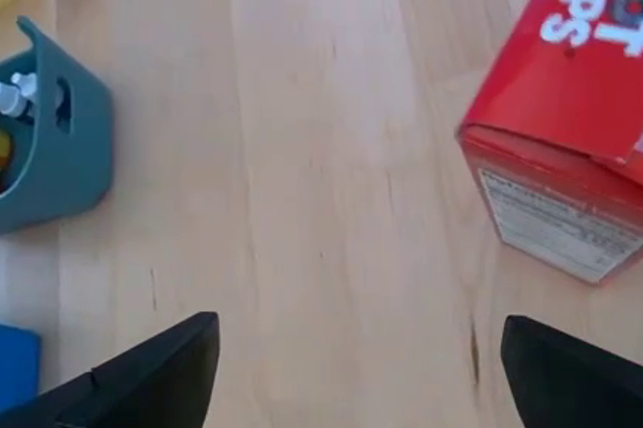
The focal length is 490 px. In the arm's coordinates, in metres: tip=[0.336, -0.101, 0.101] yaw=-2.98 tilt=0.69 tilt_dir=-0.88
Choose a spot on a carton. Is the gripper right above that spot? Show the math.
Carton: pixel (611, 111)
Going straight down, the gripper lands at: (437, 348)
Gap right in the image ~ 0.051 m
Gap up in the image ~ 0.034 m
Image right, in the arm's axes = (cos(yaw), sin(yaw)) = (cos(-2.98), sin(-2.98)) = (-0.987, -0.161)
Image up, in the arm's axes = (-sin(yaw), cos(yaw)) = (0.161, -0.987)
Move = gap right * image right + gap up * image up = 0.051 * (-0.987, -0.161) + 0.034 * (0.161, -0.987) = (-0.045, -0.042) m
Target = tip + move = (0.336, -0.101) + (-0.045, -0.042) = (0.291, -0.143) m
Length of the move = sqrt((-0.045)**2 + (-0.042)**2) = 0.062 m
Lined up (within 0.02 m)? 0.062 >= 0.02, so no
